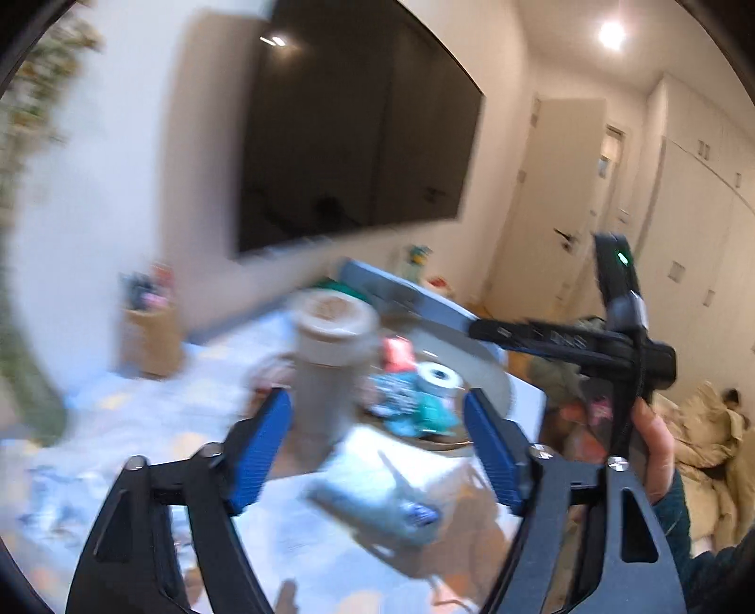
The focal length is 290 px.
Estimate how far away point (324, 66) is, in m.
0.322
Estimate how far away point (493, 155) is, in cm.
142.9
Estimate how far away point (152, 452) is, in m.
0.249
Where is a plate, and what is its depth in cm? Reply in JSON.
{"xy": [473, 359], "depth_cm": 49.5}
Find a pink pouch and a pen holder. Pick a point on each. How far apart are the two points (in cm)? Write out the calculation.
Pink pouch: pixel (396, 353), depth ≈ 48.6 cm
Pen holder: pixel (152, 340), depth ≈ 31.3 cm
Difference in the image plane ≈ 34.5 cm
Depth difference = 48.6 − 31.3 = 17.3 cm
Distance = √(difference in the image plane² + depth difference²) = √(34.5² + 17.3²) = 38.6 cm
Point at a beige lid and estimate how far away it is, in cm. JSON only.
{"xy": [330, 359], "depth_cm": 21.9}
